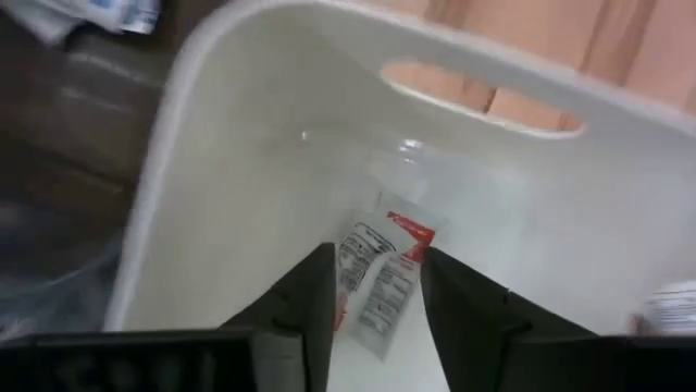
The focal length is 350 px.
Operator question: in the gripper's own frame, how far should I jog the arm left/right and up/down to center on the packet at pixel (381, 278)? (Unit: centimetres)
0.2 right and 2.3 down
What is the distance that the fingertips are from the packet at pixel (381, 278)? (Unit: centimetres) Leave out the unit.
3.4
